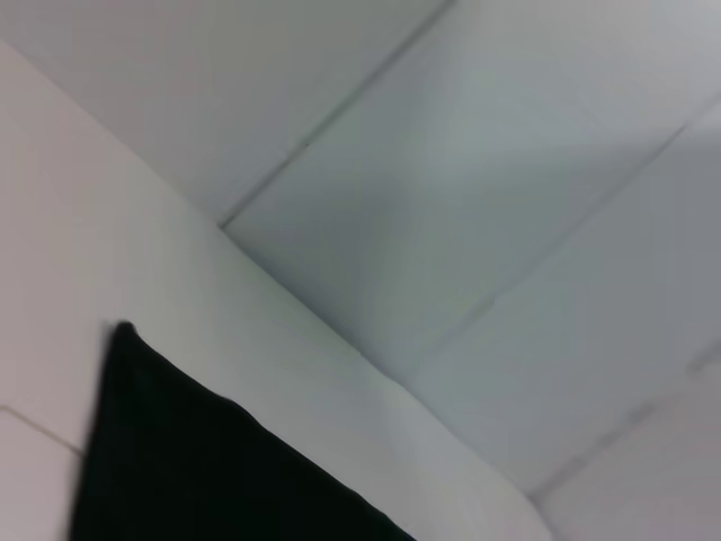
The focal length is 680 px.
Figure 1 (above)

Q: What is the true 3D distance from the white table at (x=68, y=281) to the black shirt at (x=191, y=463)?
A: 14.9 centimeters
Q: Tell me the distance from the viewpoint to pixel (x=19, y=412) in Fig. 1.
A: 32.3 centimeters
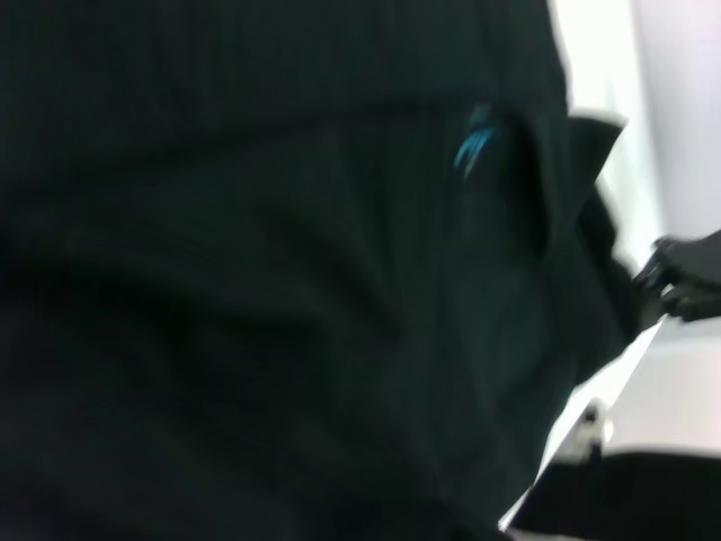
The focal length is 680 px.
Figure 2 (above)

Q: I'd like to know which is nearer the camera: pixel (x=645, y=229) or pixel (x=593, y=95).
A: Pixel (x=593, y=95)
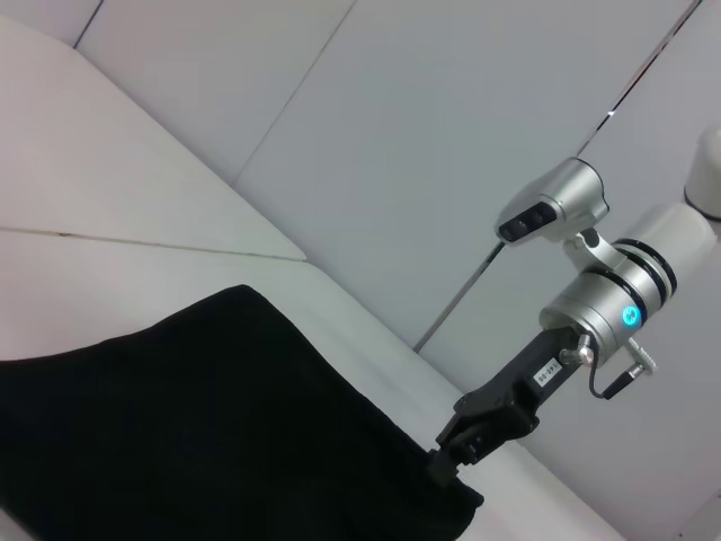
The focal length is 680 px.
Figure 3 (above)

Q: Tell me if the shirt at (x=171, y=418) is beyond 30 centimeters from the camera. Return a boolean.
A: True
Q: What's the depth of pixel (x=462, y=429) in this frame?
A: 52.9 centimeters
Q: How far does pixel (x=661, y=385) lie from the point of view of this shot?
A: 83.2 centimeters
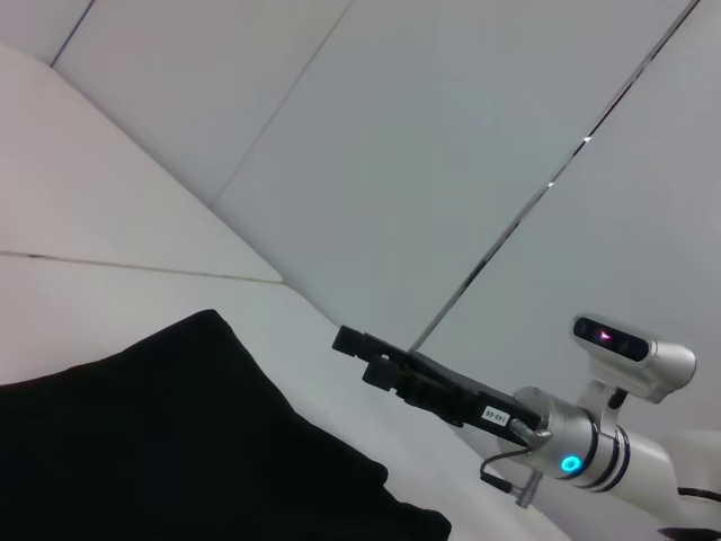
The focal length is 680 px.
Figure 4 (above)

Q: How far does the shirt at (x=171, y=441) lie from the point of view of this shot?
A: 42.9 centimeters
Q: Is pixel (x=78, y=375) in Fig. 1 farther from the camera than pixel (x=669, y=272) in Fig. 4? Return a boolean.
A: False
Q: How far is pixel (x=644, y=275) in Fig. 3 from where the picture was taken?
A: 54.1 centimeters
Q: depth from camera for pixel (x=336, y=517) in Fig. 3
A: 43.6 centimeters
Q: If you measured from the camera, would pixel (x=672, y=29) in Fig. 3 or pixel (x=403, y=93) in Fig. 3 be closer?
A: Pixel (x=672, y=29) in Fig. 3
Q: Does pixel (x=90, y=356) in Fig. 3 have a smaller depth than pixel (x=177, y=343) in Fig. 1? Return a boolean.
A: True
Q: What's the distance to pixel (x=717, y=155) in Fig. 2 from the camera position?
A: 82.4 centimeters
